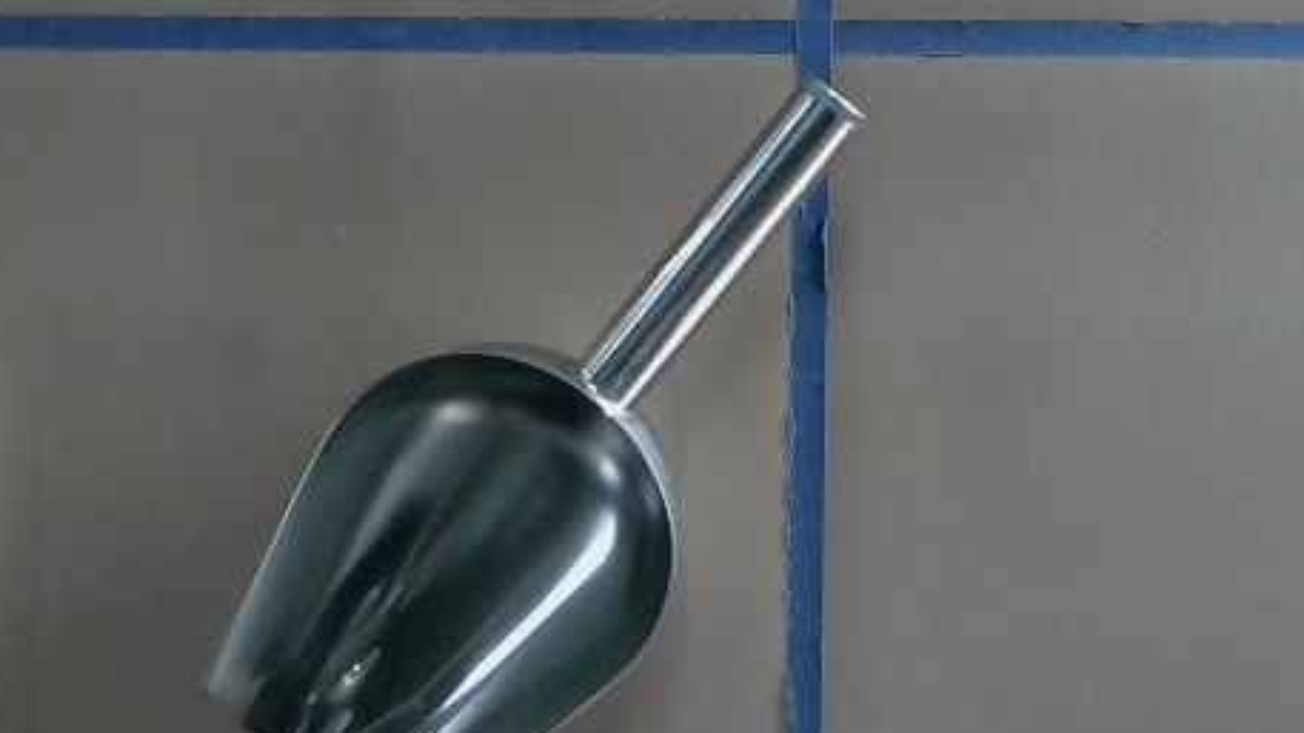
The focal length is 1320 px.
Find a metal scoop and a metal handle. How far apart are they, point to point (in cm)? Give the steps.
Metal scoop: pixel (466, 571), depth ≈ 33.9 cm
Metal handle: pixel (808, 129), depth ≈ 31.6 cm
Offset across the image ≈ 14.2 cm
Depth offset = 33.9 - 31.6 = 2.3 cm
Distance = sqrt(offset across the image^2 + depth offset^2) = sqrt(14.2^2 + 2.3^2) = 14.4 cm
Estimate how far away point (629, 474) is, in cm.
33.0
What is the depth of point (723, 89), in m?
0.375
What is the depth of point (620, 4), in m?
0.377
